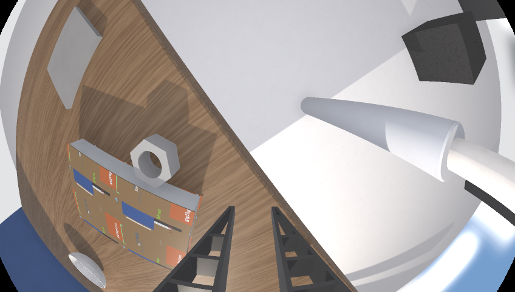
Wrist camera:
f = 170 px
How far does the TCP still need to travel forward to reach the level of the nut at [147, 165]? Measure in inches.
2.0 inches
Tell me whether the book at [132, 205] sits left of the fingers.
Yes
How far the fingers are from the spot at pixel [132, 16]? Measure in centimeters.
20.0 centimeters
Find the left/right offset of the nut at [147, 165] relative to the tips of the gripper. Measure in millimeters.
Left by 98 millimeters
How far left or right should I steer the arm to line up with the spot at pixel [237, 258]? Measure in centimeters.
Left by 2.2 centimeters
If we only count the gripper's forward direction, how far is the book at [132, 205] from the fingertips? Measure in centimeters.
3.4 centimeters
